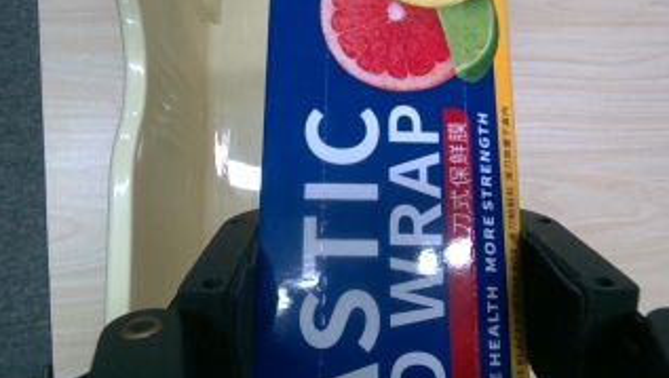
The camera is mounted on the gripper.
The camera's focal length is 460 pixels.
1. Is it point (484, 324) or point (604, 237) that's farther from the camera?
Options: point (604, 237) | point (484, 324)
point (604, 237)
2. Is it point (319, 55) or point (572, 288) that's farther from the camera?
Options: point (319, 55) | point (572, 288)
point (319, 55)
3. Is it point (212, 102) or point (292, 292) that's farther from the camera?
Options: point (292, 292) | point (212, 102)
point (212, 102)
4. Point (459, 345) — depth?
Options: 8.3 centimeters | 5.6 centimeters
8.3 centimeters
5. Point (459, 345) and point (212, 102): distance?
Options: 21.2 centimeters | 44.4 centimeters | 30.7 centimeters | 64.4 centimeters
30.7 centimeters
